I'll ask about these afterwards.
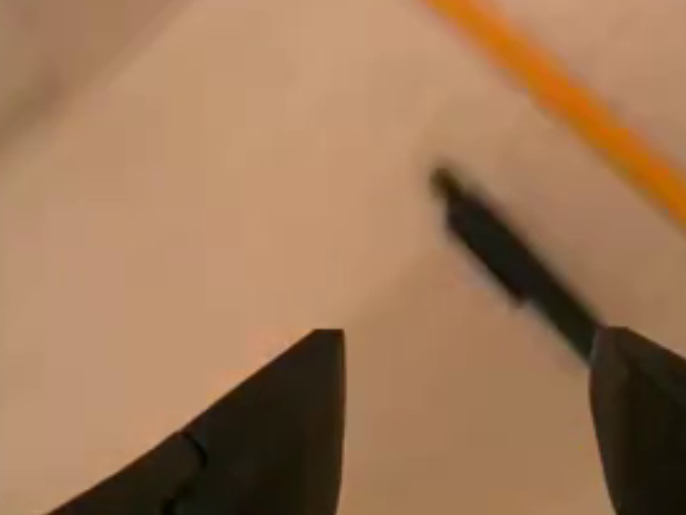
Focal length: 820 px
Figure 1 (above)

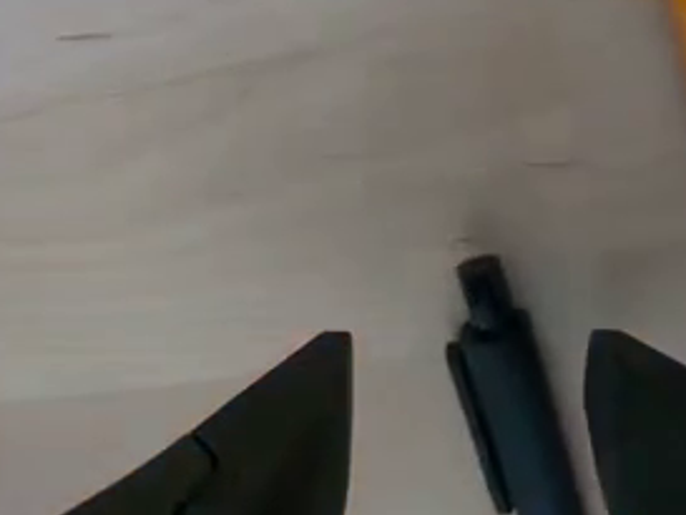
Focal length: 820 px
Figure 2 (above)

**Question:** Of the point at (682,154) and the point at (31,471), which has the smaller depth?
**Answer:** the point at (682,154)

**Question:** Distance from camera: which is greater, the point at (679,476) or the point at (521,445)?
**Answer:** the point at (521,445)

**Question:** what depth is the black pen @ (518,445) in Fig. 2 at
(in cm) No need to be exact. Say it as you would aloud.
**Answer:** twelve centimetres

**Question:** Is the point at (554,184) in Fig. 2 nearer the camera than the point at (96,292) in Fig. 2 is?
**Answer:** yep

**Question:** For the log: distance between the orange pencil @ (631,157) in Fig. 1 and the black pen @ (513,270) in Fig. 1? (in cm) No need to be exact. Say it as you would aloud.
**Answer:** four centimetres

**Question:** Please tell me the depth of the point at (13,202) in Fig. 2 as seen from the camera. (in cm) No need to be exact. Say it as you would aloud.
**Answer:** thirteen centimetres

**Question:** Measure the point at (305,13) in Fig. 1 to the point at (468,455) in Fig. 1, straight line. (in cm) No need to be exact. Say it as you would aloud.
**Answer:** thirteen centimetres

